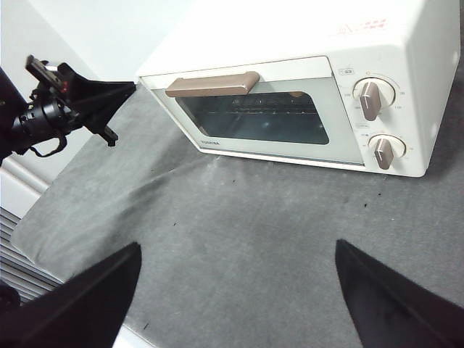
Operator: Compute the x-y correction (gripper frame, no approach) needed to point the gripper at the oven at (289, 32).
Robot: Right: 5.2 cm, up: 8.4 cm
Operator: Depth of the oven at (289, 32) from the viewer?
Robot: 33.4 cm
